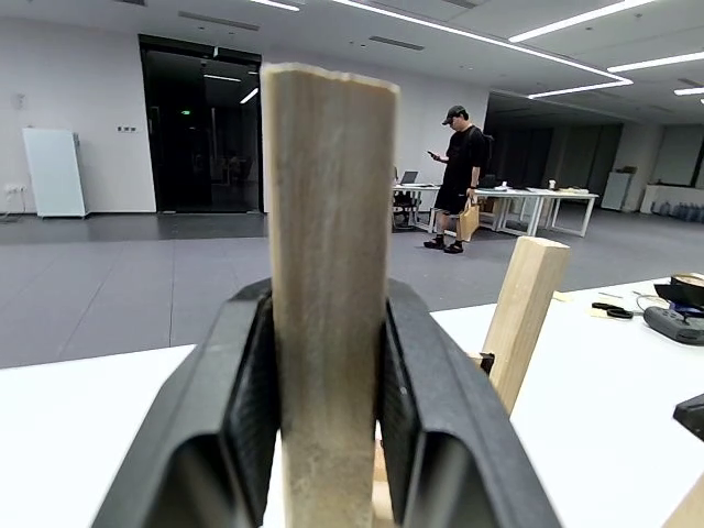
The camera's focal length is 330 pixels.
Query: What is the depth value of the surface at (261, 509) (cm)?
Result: 6.5 cm.
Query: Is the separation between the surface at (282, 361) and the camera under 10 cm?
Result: Yep.
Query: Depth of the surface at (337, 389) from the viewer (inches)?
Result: 2.9 in or so.
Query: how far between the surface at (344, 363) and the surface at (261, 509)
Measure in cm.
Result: I get 3.2 cm.
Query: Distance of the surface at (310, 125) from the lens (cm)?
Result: 6.0 cm.
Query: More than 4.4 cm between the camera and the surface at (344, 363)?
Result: Yep.
